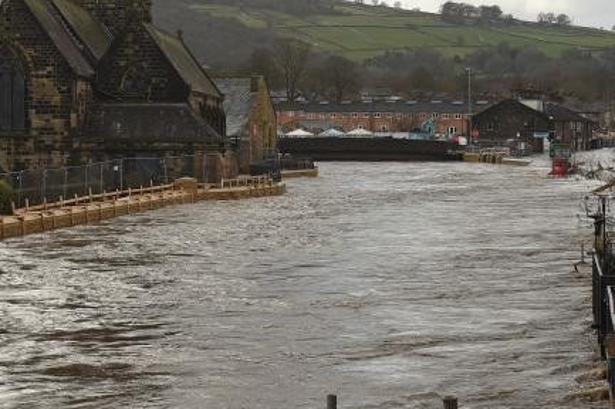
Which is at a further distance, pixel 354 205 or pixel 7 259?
pixel 354 205

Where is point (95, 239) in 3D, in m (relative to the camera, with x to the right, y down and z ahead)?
(-6.12, 1.00, 37.56)

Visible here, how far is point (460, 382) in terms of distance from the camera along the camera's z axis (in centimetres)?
1744

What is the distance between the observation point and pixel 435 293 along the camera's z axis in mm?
26394

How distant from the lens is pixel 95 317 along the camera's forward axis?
22.9 m

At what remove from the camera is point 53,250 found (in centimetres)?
3416

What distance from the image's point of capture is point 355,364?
61.3 ft

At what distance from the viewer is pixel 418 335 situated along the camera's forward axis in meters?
21.1

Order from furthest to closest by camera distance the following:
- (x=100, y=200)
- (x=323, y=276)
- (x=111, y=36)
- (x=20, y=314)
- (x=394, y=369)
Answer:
(x=111, y=36) → (x=100, y=200) → (x=323, y=276) → (x=20, y=314) → (x=394, y=369)

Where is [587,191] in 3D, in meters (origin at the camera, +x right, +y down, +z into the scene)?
(13.57, -0.66, 63.08)

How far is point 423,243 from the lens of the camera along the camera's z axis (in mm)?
36926

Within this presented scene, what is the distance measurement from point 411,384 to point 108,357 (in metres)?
4.68

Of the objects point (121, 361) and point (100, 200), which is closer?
point (121, 361)

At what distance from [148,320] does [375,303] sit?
4683 mm

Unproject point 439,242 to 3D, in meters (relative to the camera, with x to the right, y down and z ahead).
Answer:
(3.79, 1.07, 37.34)

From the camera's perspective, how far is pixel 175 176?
201 ft

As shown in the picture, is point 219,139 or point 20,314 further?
point 219,139

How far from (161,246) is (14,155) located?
94.4 ft

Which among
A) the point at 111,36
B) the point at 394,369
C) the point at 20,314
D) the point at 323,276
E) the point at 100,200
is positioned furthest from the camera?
the point at 111,36

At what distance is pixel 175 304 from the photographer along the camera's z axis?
972 inches

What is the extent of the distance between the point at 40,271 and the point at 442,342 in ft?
40.1

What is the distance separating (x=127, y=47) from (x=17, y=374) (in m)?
49.7

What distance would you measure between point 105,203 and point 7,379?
2941 cm
